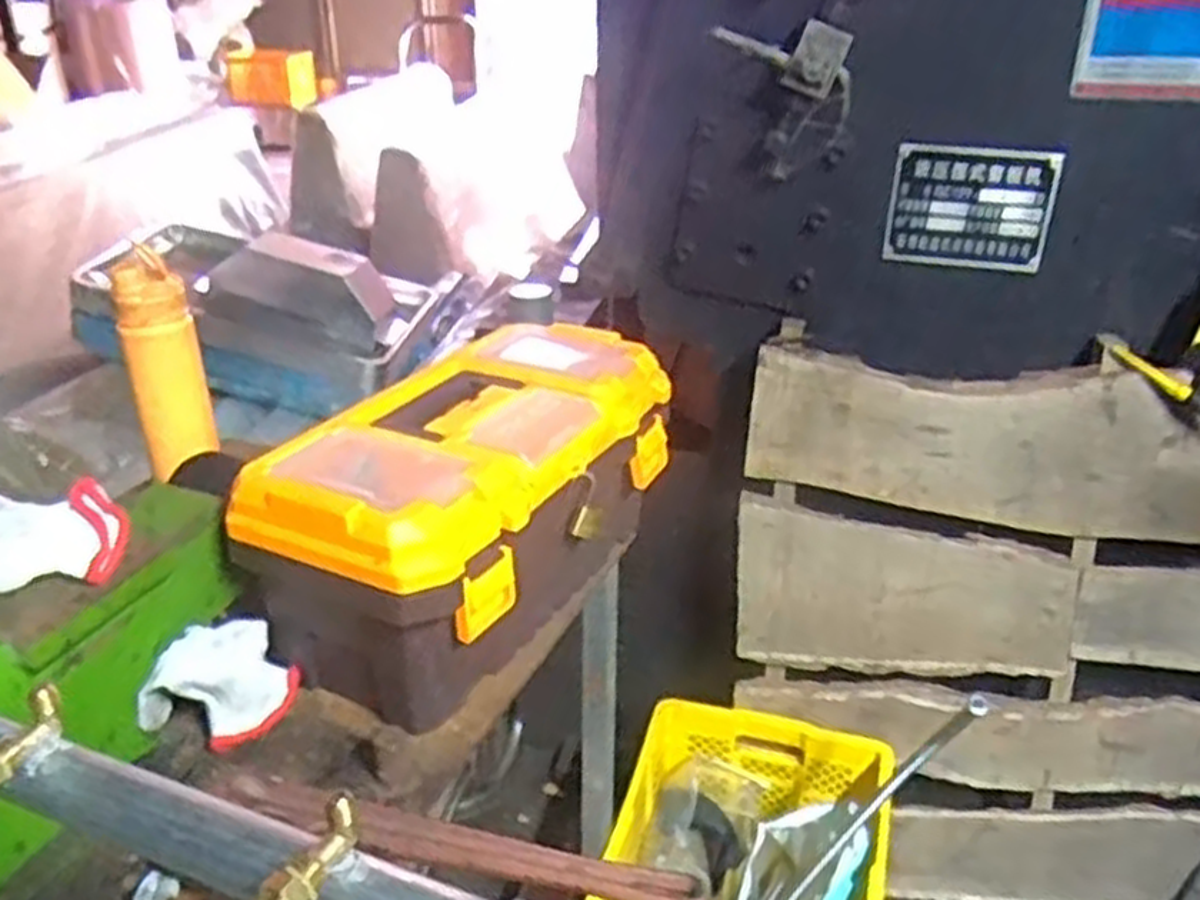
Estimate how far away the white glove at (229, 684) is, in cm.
79.6
